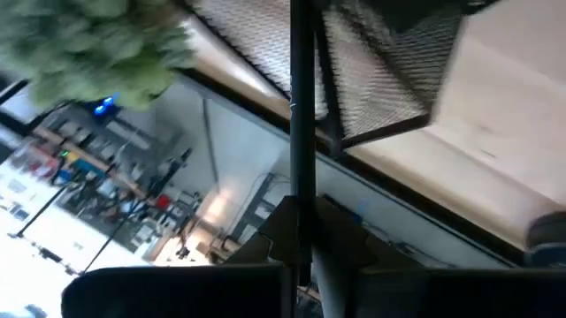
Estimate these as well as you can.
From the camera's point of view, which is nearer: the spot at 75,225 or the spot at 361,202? spot at 361,202
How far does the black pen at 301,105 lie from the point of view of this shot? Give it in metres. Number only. 0.10
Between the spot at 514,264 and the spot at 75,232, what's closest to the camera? spot at 514,264
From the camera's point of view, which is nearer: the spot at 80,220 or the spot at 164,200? spot at 80,220
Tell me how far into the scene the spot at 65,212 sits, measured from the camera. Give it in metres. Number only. 3.40
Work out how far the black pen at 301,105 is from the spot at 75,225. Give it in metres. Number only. 4.28
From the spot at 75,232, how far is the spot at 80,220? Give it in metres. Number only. 0.25
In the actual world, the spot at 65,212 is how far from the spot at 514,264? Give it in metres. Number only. 4.26
